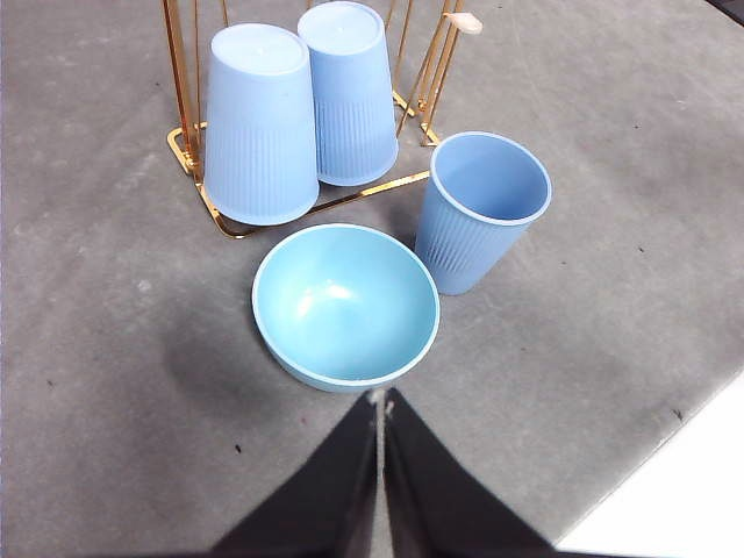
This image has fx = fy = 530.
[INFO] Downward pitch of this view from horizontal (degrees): 55
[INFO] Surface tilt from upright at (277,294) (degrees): 28
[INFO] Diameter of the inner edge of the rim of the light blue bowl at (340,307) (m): 0.116
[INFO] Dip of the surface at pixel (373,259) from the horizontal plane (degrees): 61
